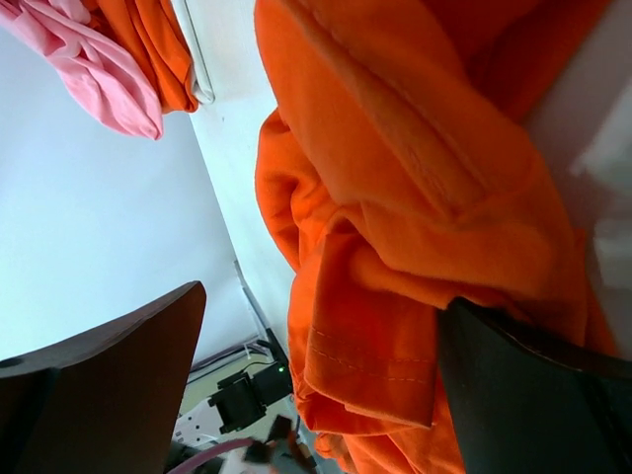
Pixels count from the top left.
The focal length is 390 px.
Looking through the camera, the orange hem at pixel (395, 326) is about 12.2 cm away.
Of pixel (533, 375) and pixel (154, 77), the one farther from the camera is pixel (154, 77).
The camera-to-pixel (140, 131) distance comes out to 44.6 cm.
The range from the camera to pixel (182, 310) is 12.5 cm.
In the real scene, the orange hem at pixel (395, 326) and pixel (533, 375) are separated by 4.9 cm, point to point.
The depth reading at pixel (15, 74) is 54.2 cm.
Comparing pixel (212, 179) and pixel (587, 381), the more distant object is pixel (212, 179).
